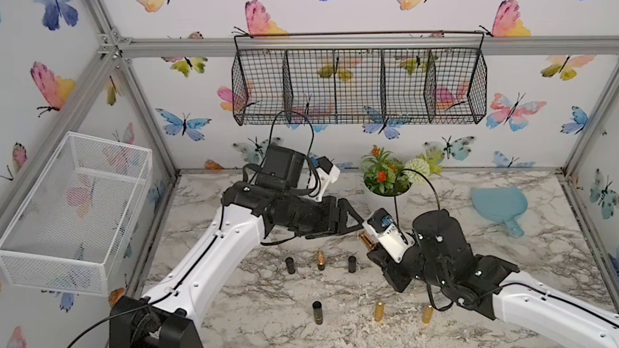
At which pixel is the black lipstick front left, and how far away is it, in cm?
(318, 315), 90.5 cm
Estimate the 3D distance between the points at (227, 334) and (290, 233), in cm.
29.7
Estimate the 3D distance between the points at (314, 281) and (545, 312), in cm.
58.6
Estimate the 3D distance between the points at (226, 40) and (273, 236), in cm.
48.1
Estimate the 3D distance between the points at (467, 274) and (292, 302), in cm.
48.8
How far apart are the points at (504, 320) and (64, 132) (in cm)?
79.6
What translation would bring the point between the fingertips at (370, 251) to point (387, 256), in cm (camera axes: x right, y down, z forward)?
2.6, -0.1, -9.4
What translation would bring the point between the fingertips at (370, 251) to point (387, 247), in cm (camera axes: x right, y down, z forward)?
2.5, -1.6, -9.8
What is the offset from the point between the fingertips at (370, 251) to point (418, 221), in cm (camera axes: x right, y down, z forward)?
6.7, -6.3, -16.5
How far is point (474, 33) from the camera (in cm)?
95.5
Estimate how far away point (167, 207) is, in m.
1.215
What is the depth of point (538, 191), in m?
1.188
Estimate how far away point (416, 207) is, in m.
1.154
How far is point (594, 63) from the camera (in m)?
1.003
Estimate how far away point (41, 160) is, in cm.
70.2
